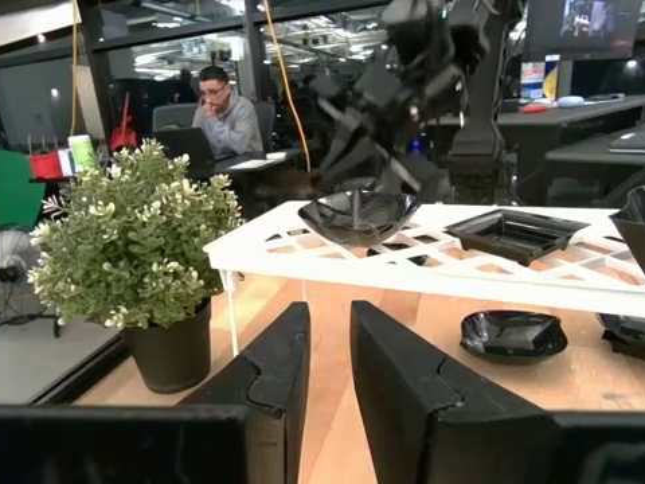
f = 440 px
How far from the camera would you say the surface at column 268, row 283 is, in meters?
0.61
What's the as-the-crow-flies distance from the surface at column 642, row 79 to the surface at column 208, row 136, in meters?
2.82
Can you see whether the surface at column 208, row 136 or the surface at column 14, row 73 is farther from the camera?
surface at column 14, row 73
How far does the surface at column 556, row 367 lie from the point of view of this shot, in meters?
0.39
